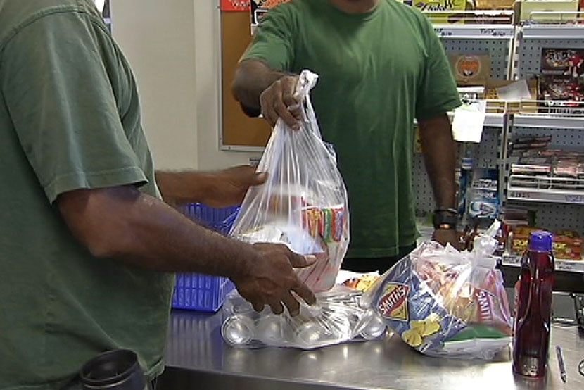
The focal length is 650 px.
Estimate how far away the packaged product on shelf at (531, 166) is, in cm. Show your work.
Opposite edges: (511, 164), (552, 165)
Physical size ≈ 17.2 cm
Apparent size = √((552 − 511)² + (165 − 164)²) = 41 px
Depth = focal length × physical size ÷ apparent size = 650 × 17.2 ÷ 41 = 272.7 cm
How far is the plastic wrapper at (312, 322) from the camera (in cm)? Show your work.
Opposite edges: (220, 331), (384, 324)
Physical size ≈ 31.6 cm
Apparent size = √((384 − 220)² + (331 − 324)²) = 164 px
Depth = focal length × physical size ÷ apparent size = 650 × 31.6 ÷ 164 = 125.2 cm
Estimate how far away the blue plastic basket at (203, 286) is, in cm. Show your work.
Opposite edges: (209, 206), (199, 311)
Physical size ≈ 22.9 cm
Apparent size = √((209 − 199)² + (311 − 206)²) = 105 px
Depth = focal length × physical size ÷ apparent size = 650 × 22.9 ÷ 105 = 141.8 cm
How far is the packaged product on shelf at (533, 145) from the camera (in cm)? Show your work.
Opposite edges: (510, 145), (551, 142)
Physical size ≈ 18.3 cm
Apparent size = √((551 − 510)² + (145 − 142)²) = 41 px
Depth = focal length × physical size ÷ apparent size = 650 × 18.3 ÷ 41 = 290.1 cm
